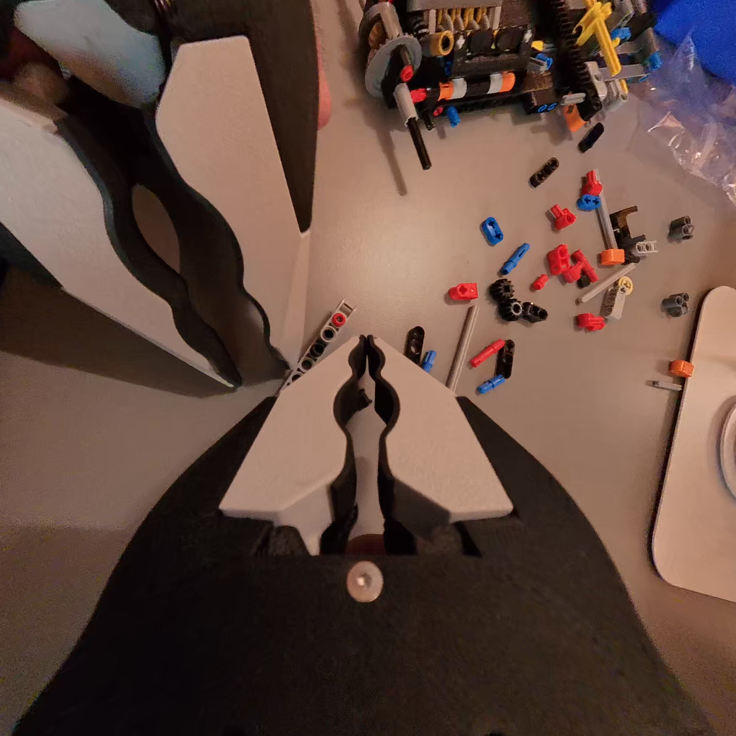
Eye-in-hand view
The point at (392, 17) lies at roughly 6 inches from the camera.
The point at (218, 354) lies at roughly 5 inches from the camera.
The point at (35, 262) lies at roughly 3 inches from the camera.
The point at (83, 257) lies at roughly 3 inches from the camera.
